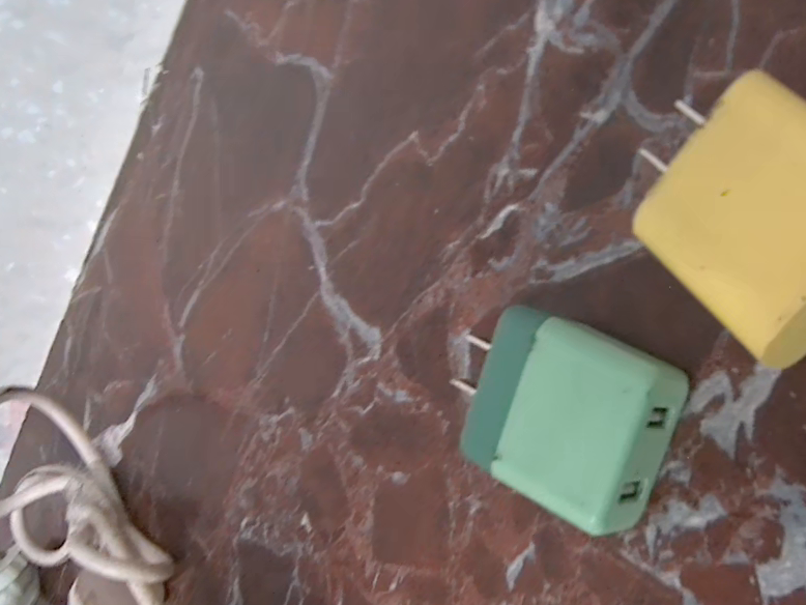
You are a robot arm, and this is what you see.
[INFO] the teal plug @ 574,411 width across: 1.9 in
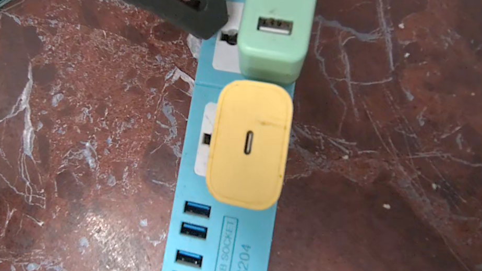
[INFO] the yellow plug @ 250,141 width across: 1.1 in
